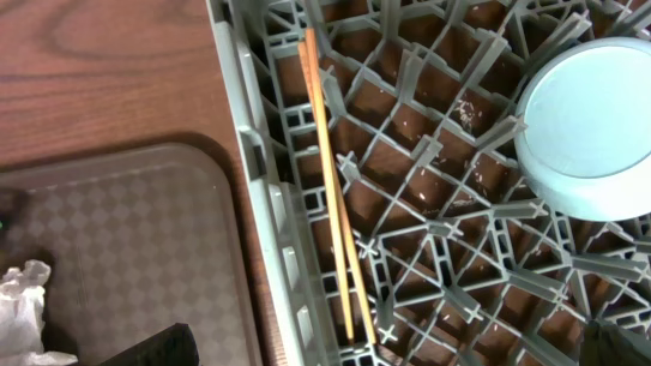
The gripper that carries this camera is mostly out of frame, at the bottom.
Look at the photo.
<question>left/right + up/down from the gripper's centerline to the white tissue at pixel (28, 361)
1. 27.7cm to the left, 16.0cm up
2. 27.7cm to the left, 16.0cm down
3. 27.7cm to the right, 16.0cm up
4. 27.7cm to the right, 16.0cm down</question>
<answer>2.</answer>
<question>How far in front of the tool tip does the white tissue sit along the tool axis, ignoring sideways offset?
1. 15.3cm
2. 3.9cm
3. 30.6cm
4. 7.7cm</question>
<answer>1.</answer>
